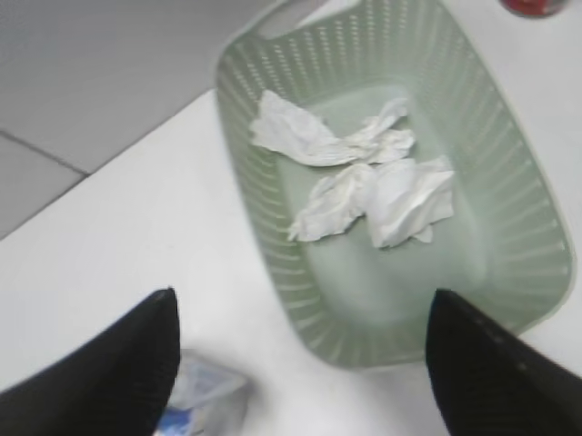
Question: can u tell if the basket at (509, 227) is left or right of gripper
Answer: right

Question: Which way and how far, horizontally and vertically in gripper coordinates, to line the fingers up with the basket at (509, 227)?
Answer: right by 13.3 centimetres / down by 4.0 centimetres

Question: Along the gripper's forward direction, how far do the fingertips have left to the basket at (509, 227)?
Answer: 16.0 centimetres

